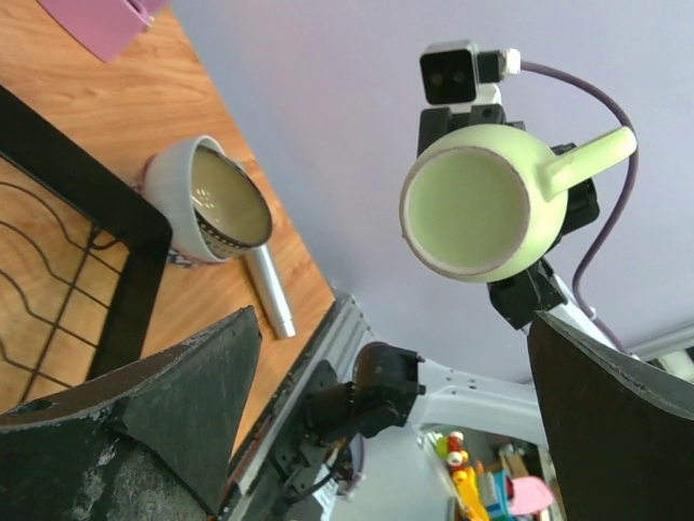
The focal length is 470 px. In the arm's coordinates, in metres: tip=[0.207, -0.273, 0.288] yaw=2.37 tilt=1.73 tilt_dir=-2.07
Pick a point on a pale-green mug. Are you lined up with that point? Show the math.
Pale-green mug: at (483, 203)
Where the gripper would land if it went straight down: left of the picture
Offset right in the picture: about 0.008 m
Offset up in the picture: about 0.061 m
Picture right, in the arm's axes = (cos(yaw), sin(yaw)) = (cos(2.37), sin(2.37)) = (-0.717, 0.697)
Picture up, in the arm's axes = (-sin(yaw), cos(yaw)) = (-0.697, -0.717)
Move = offset right * picture right + offset up * picture up = 0.008 * (-0.717, 0.697) + 0.061 * (-0.697, -0.717) = (-0.048, -0.038) m
Goal = tip + move = (0.207, -0.273) + (-0.048, -0.038) = (0.159, -0.311) m
Length of the move = sqrt((-0.048)^2 + (-0.038)^2) = 0.061 m
Lined up (within 0.02 m)? 0.061 >= 0.02, so no
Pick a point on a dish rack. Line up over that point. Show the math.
Dish rack: at (49, 239)
Where the gripper would land if it went straight down: left of the picture
Offset right in the picture: about -0.065 m, ignoring height (the point only appears right of the landing spot because of the viewpoint)
Offset up in the picture: about 0.178 m
Picture right, in the arm's axes = (cos(yaw), sin(yaw)) = (cos(2.37), sin(2.37)) = (-0.717, 0.697)
Picture up, in the arm's axes = (-sin(yaw), cos(yaw)) = (-0.697, -0.717)
Move = offset right * picture right + offset up * picture up = -0.065 * (-0.717, 0.697) + 0.178 * (-0.697, -0.717) = (-0.077, -0.173) m
Goal = tip + move = (0.207, -0.273) + (-0.077, -0.173) = (0.130, -0.446) m
Length of the move = sqrt((-0.077)^2 + (-0.173)^2) = 0.189 m
Lined up to begin with (within 0.02 m)? 0.189 >= 0.02, so no
